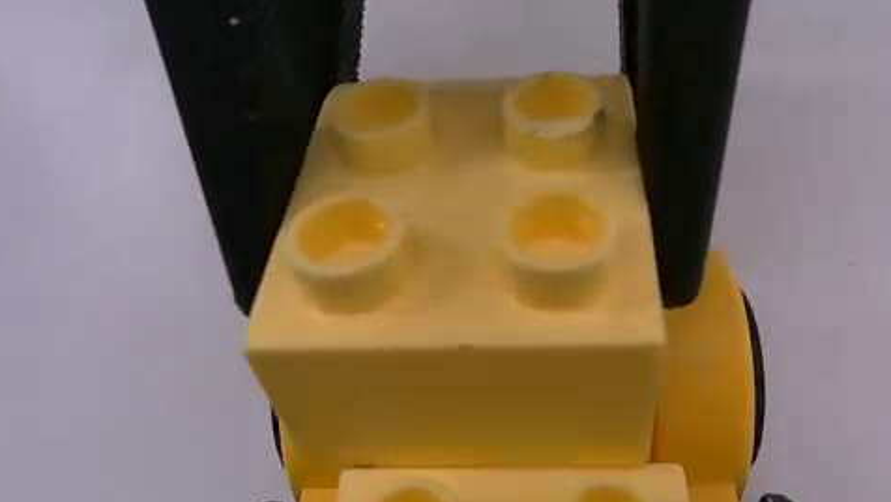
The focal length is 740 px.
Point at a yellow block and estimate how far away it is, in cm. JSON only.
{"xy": [708, 396], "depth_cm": 8.4}
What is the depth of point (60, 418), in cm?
11.8
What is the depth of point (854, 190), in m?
0.14
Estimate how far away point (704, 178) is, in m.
0.06
